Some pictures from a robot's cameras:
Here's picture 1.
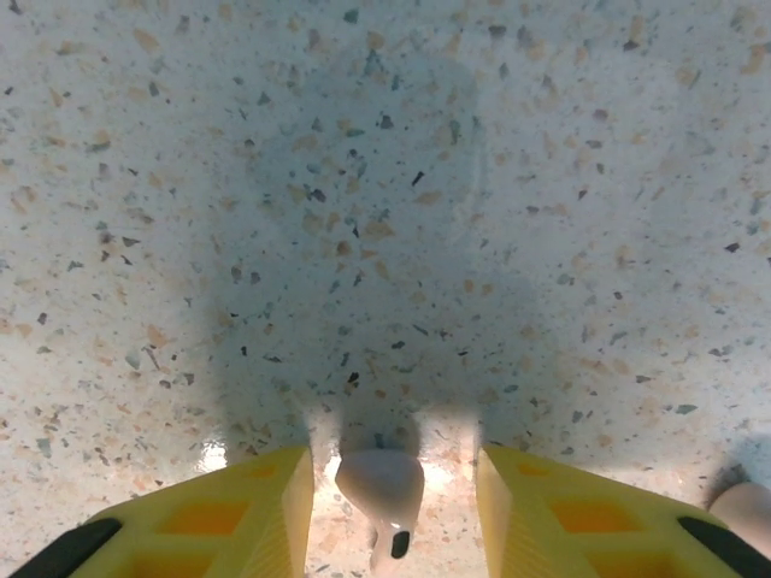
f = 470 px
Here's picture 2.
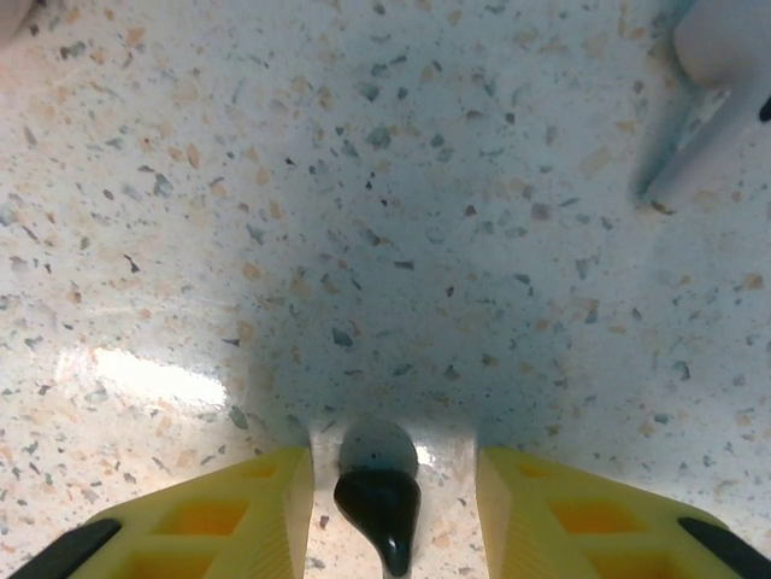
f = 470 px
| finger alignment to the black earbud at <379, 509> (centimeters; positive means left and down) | (0.3, 0.1) |
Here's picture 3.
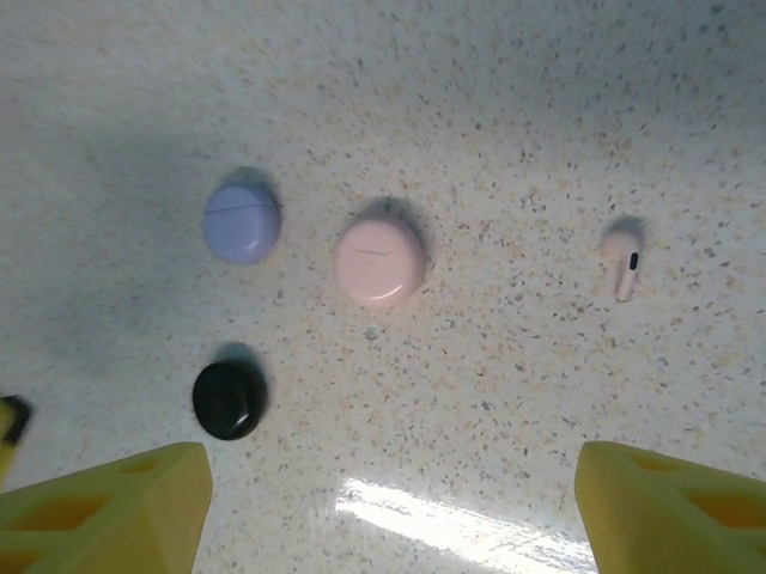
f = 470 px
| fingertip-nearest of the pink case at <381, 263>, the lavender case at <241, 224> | pink case |
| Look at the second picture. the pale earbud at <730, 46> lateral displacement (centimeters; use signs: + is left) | -4.5 |
